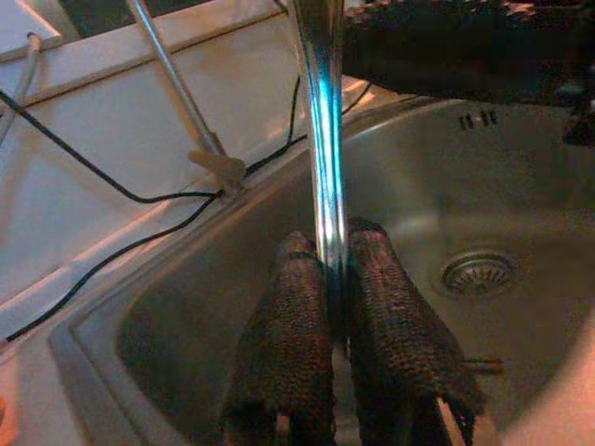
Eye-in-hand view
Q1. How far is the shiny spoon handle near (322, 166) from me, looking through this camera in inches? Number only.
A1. 3.5

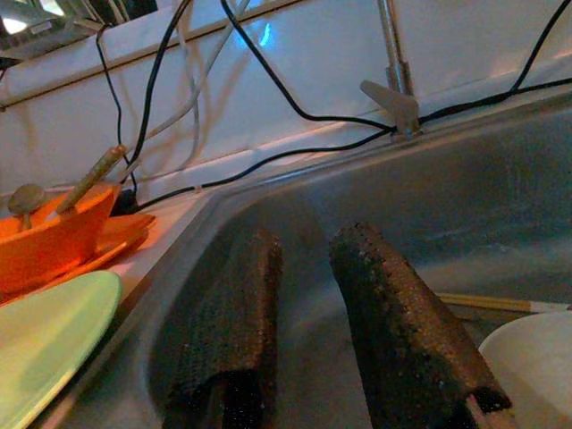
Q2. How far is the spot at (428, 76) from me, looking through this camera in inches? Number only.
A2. 18.8

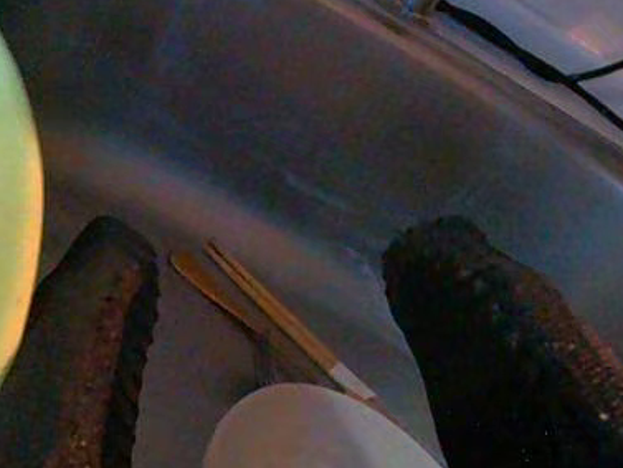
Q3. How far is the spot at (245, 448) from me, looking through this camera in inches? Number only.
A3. 11.4

